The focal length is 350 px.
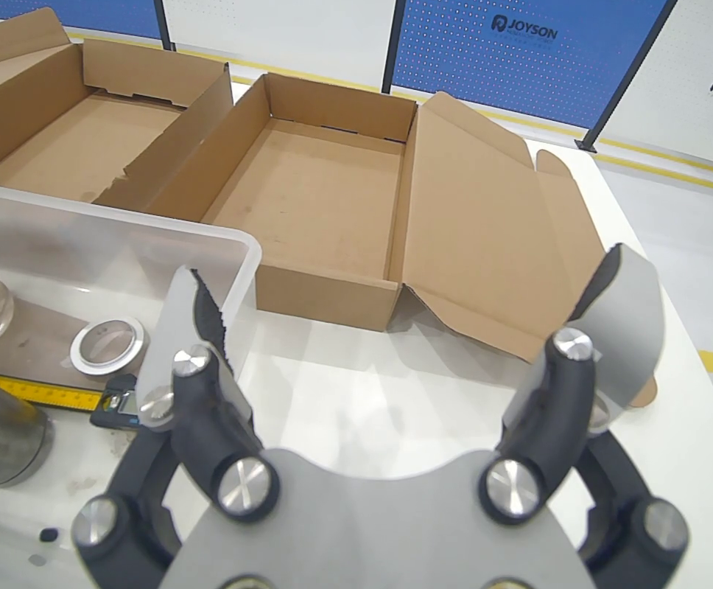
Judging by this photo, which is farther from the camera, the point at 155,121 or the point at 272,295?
the point at 155,121

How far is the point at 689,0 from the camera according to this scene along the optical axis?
1.46 meters

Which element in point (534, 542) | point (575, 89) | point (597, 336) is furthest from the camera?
point (575, 89)

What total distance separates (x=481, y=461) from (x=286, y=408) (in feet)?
0.76

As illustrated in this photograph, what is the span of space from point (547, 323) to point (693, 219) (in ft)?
7.89

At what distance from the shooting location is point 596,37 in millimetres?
1725

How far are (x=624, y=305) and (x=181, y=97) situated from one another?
0.56 meters

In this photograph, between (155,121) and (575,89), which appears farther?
(575,89)

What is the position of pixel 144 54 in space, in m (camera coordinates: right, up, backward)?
(-0.285, 0.317, -0.441)

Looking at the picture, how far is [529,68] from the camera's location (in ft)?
6.39

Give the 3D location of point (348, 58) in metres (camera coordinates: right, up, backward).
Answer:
(-0.056, 1.535, -2.126)

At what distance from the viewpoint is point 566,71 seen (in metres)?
1.91

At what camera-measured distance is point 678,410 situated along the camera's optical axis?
29.9 cm

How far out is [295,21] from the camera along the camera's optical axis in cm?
199.6

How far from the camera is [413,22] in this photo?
187.7 cm

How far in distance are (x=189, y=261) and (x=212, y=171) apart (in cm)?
15.7

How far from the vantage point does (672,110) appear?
193.5 cm

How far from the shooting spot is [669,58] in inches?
67.09

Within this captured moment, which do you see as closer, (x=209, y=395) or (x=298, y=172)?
(x=209, y=395)

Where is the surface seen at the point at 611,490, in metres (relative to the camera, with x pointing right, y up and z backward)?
(0.053, -0.041, -0.072)

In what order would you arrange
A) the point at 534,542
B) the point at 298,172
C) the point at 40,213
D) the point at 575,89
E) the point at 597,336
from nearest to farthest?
the point at 534,542 → the point at 597,336 → the point at 40,213 → the point at 298,172 → the point at 575,89

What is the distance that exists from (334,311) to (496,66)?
94.40 inches

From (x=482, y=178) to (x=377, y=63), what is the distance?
85.99 inches
